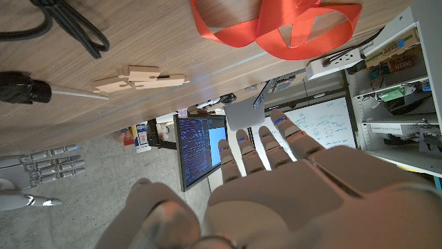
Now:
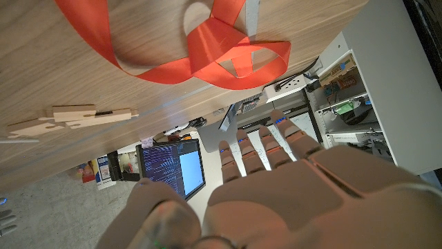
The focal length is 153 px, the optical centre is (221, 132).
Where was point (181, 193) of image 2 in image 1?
[209, 164]
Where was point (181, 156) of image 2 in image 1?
[210, 130]
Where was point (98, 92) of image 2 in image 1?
[166, 54]
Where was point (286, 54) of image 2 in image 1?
[355, 19]
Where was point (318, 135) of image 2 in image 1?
[353, 123]
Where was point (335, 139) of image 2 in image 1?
[373, 129]
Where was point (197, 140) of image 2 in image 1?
[224, 116]
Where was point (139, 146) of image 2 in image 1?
[176, 115]
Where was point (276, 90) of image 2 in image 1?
[324, 65]
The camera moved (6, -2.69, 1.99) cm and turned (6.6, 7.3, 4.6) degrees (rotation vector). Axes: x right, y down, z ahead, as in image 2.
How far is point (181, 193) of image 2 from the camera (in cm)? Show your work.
Match in image 1: (209, 164)
Lens distortion: small, but non-square pixels can throw off triangulation
Depth: about 96.7 cm
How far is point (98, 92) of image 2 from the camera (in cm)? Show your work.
Match in image 1: (166, 54)
Lens distortion: small, but non-square pixels can throw off triangulation
Depth: about 25.0 cm
